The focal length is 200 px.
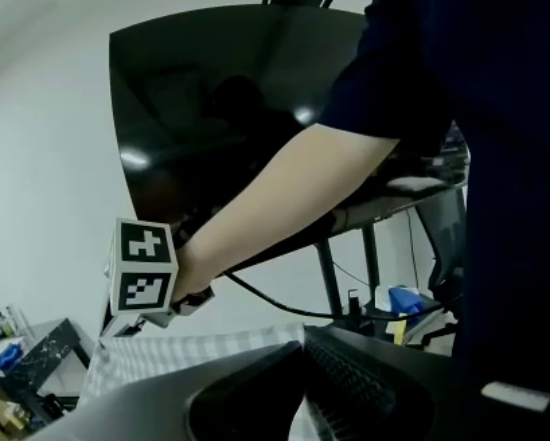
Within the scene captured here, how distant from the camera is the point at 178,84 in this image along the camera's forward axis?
1.360 ft

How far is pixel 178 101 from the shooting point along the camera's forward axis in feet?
1.376

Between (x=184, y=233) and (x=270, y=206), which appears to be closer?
(x=270, y=206)

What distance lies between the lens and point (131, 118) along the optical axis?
402mm

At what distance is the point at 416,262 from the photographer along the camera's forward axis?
3.662 ft

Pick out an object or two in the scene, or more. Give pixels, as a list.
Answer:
- cloth (178, 351)

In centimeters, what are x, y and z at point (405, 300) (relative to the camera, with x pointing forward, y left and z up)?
(61.0, -46.8, -29.0)

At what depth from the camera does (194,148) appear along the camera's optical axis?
1.439ft

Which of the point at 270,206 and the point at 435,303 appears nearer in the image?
the point at 270,206

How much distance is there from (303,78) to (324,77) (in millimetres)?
61

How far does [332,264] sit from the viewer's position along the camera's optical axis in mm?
703

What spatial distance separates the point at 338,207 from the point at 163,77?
54.5cm

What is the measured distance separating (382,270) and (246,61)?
1.192m

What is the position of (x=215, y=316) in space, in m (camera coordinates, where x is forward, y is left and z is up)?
(0.921, 0.297, -0.465)

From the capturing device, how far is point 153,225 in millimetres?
225

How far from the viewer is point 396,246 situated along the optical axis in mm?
1087

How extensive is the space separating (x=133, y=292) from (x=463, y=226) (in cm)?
152.2

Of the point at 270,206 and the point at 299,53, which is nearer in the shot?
the point at 270,206
